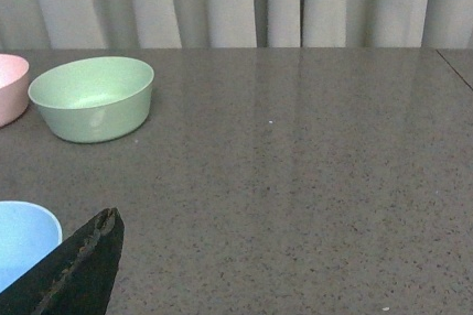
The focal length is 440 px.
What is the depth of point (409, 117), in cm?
45.4
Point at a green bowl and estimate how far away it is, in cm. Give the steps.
Position in the image: (110, 108)
Edges: (38, 108), (150, 92)
Span in the image = sqrt((150 - 38)^2 + (108 - 92)^2) = 113 px
Physical span ≈ 9.8 cm
Depth = focal length * physical span / span in the image = 440 * 9.8 / 113 = 38.2 cm
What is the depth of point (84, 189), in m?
0.352
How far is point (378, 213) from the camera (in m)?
0.327
